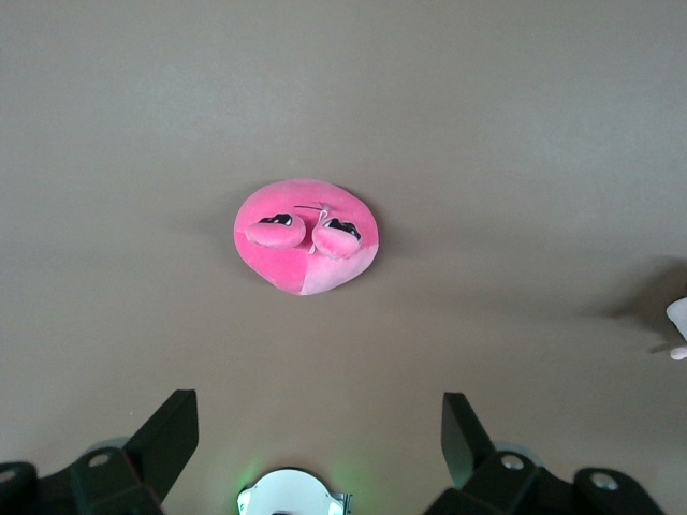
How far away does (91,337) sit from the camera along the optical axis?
0.66 m

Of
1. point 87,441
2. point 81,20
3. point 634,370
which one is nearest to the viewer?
point 81,20

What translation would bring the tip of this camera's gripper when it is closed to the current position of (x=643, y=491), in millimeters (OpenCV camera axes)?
(79, -9, -69)

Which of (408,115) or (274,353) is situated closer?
(408,115)

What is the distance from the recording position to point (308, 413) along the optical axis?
68.0 cm

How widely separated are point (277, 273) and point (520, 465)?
42.3 centimetres

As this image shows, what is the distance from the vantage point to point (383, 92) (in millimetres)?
561

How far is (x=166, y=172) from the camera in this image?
0.59 m

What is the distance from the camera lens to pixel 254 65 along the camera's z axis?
1.832 ft

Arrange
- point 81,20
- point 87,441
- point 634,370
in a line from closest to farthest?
point 81,20, point 634,370, point 87,441

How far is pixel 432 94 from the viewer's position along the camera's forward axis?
1.838 ft

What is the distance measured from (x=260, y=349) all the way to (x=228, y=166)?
0.28 meters

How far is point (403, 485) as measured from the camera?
0.70 m

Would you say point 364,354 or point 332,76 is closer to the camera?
point 332,76

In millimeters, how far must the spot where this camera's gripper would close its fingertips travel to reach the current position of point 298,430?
571

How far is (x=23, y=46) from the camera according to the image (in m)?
0.56

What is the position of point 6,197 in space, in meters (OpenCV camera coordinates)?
(-0.505, -0.095, 0.613)

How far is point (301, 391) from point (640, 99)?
2.112 ft

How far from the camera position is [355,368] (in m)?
0.66

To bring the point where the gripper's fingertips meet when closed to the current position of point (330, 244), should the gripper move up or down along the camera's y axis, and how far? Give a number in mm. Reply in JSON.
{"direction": "up", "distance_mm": 81}

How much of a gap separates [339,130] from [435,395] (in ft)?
1.42

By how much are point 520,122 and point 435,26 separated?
0.561 ft

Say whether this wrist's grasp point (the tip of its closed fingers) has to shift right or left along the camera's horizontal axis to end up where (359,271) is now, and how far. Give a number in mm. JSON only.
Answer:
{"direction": "right", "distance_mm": 26}

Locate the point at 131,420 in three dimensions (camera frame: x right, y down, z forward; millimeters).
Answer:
(-361, 266, 693)

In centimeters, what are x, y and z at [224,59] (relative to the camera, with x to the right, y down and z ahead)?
(-16.4, -27.4, 55.8)

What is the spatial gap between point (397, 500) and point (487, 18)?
2.474 ft
